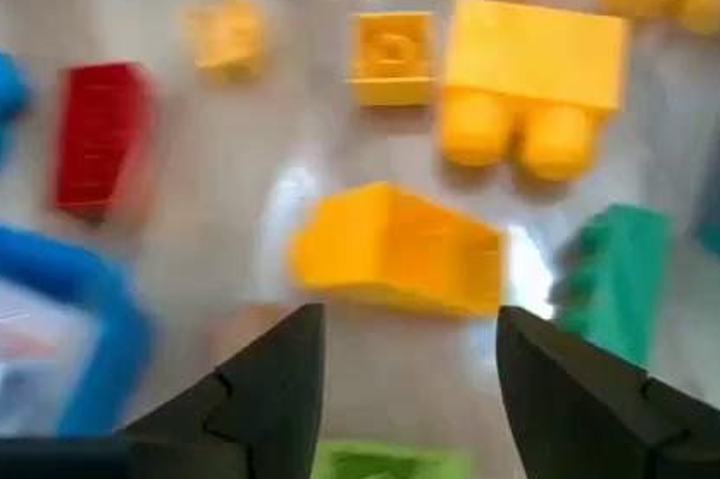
**Question:** in this photo, which way does the yellow brick @ (391, 76) have to slide to end up at the small green brick @ (614, 279): right or left?
**Answer:** Right

**Question:** Is the yellow brick @ (391, 76) too wide to fit between gripper fingers opened all the way to 20 mm?
**Answer:** Yes

**Question:** Which is it in the photo: is the yellow brick @ (391, 76) up or down from the small green brick @ (614, 279)?
**Answer:** Up

